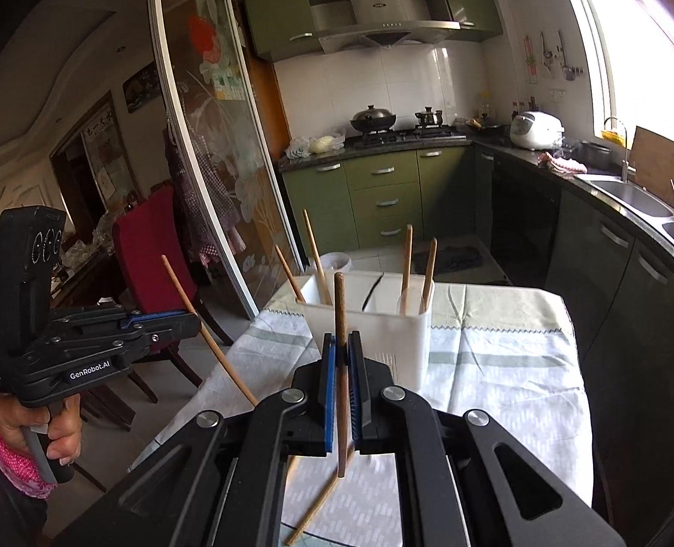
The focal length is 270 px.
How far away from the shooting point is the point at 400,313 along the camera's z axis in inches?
9.92

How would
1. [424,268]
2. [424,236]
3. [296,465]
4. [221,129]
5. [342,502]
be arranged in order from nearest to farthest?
1. [342,502]
2. [296,465]
3. [221,129]
4. [424,268]
5. [424,236]

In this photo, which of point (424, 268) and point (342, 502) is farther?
point (424, 268)

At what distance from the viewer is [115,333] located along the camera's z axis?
4.65 inches

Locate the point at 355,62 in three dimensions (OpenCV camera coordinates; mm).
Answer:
(142, -1618, 1612)

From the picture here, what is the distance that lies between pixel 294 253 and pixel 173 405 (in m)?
1.238

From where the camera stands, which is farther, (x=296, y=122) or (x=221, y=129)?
(x=296, y=122)

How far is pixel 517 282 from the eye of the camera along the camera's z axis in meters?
1.242

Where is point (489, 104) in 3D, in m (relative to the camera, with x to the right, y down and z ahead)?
(1.252, -1.391, 1.644)

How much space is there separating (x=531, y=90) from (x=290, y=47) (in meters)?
1.627

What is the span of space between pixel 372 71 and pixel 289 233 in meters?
1.418

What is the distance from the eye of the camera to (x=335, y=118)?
187.8 centimetres

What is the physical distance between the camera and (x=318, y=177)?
162.9cm

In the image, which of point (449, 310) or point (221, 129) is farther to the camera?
point (221, 129)

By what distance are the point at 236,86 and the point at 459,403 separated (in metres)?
1.579

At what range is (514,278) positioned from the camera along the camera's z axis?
127.0 cm

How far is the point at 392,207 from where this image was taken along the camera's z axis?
5.670 ft

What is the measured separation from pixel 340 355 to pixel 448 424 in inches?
2.27

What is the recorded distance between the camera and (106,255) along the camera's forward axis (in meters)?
1.227

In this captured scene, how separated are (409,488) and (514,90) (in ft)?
7.167

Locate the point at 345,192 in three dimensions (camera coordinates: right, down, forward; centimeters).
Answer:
(5.2, -51.7, 168.7)

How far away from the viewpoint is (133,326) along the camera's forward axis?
13.7 cm

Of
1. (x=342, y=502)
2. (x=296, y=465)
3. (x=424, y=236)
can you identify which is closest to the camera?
(x=342, y=502)
